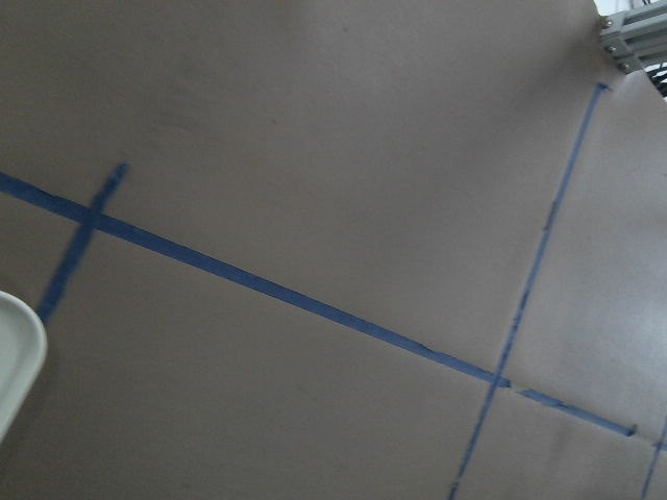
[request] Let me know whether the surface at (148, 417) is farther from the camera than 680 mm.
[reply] No.
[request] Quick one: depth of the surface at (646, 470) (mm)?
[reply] 675
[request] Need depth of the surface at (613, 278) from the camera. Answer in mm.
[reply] 582
